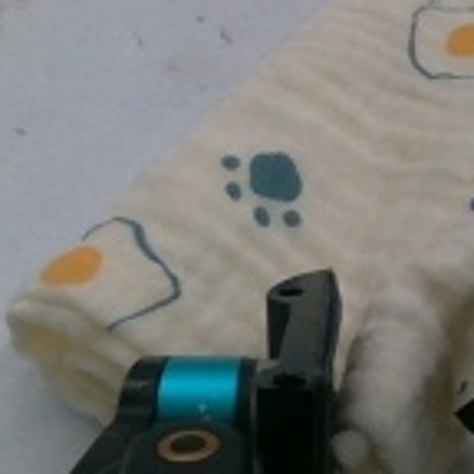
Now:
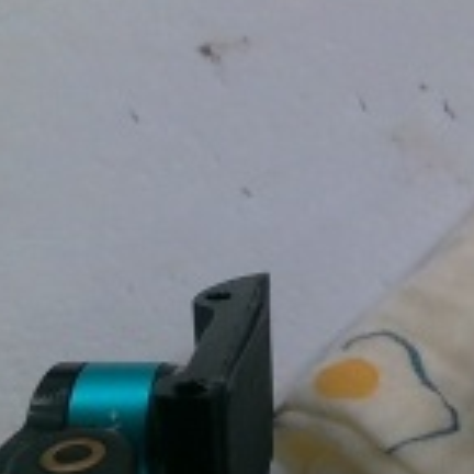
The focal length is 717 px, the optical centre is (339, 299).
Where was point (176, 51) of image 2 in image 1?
out of view
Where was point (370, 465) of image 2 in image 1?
[93, 342]
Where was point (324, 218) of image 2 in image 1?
[98, 145]
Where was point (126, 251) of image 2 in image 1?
out of view
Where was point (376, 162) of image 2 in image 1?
[152, 90]
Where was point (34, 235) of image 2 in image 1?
out of view
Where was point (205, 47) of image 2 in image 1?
out of view
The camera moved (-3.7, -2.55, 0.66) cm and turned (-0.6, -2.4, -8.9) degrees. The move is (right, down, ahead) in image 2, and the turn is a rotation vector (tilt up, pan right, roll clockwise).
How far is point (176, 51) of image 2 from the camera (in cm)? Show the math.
In image 1: out of view, so can't triangulate
Estimated depth ≈ 17.1 cm
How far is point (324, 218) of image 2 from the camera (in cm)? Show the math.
In image 1: (98, 145)
Lens distortion: small
Corrected for the turn = (98, 145) rotated by (0.6, 2.4, 8.9) degrees = (157, 106)
Disparity in x = 157 - 324 = -167 px
Pixels from centre = 157 - 339 = -182 px
Depth = (focal length × move right - pixels from centre × move ahead) / disparity = (717 × (-3.7) - (-182) × 0.66) / (-167) = (-2652.9 - (-120.12)) / (-167) = -2532.78 / (-167) = 15.2 cm
